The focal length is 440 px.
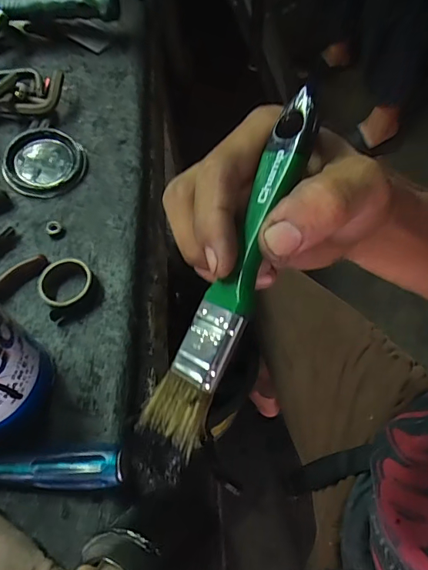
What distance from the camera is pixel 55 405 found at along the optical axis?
0.321 m

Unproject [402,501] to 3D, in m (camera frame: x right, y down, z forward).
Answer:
(0.155, 0.178, 0.347)

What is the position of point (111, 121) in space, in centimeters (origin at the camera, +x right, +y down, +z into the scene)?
(-10.8, -17.0, 47.3)

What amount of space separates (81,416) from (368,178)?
0.820 feet

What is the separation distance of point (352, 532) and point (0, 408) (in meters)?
0.368

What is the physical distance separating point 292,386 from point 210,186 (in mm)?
498

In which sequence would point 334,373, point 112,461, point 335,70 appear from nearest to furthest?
point 112,461, point 334,373, point 335,70

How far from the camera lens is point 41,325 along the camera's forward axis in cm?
35.6

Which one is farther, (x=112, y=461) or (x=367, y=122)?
(x=367, y=122)

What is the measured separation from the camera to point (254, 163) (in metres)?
0.201

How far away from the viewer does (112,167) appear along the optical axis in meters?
0.439

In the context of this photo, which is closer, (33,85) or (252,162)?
(252,162)

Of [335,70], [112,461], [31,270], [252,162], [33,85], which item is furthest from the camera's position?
[335,70]

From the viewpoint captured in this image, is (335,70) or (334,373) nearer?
(334,373)

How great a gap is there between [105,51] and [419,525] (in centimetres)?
57.4

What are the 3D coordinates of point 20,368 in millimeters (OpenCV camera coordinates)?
(-125, 54, 282)

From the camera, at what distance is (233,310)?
184 millimetres

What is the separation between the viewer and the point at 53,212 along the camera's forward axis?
1.363 ft

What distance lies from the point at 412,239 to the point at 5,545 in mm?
316

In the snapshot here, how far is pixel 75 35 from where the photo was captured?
1.764 ft

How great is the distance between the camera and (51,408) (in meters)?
0.320

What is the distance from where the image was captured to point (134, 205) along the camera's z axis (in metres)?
0.413

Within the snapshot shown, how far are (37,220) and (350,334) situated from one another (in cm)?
42.4
